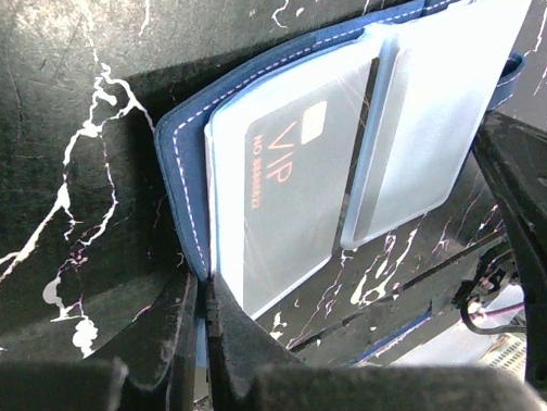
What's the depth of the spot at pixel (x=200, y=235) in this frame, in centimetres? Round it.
13 cm
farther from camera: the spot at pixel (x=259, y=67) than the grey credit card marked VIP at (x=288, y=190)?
no
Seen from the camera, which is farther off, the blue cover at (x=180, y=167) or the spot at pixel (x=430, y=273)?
the spot at pixel (x=430, y=273)
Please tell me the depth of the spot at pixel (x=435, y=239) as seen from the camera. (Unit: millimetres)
314 mm
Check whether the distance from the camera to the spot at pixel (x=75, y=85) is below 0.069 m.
no
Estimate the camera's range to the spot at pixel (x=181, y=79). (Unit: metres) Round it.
0.11 m
